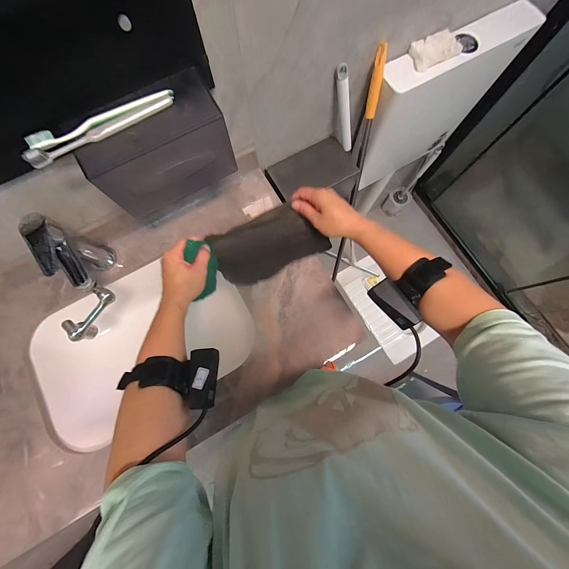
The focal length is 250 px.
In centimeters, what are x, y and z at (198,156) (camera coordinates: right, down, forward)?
(-12.8, -19.1, 37.1)

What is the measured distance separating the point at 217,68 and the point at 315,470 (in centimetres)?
51.6

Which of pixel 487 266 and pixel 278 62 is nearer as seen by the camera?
pixel 278 62

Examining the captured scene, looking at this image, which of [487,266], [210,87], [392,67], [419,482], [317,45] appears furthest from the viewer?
[487,266]

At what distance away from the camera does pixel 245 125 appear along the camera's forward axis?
483 millimetres

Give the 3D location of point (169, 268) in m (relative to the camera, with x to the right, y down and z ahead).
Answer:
(-0.169, -0.023, 0.369)

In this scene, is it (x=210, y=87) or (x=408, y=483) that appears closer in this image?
(x=408, y=483)

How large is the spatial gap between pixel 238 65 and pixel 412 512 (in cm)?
55.4

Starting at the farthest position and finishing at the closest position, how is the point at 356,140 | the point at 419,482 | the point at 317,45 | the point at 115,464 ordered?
the point at 356,140, the point at 317,45, the point at 115,464, the point at 419,482

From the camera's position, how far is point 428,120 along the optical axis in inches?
31.76

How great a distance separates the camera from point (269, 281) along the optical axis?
0.53 meters

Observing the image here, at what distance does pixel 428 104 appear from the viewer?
77.5cm

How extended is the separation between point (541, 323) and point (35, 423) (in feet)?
6.49

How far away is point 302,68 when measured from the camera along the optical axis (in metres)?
0.44

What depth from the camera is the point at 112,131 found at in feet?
1.04

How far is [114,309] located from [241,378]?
0.38m

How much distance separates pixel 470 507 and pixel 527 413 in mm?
94

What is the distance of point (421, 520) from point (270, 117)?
60.5 cm

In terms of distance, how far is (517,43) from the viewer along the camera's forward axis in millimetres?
595

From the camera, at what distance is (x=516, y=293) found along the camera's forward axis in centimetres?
129.7

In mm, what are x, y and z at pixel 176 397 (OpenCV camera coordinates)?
(-127, 134, 295)

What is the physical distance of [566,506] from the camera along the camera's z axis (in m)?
0.14

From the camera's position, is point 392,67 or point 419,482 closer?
point 419,482
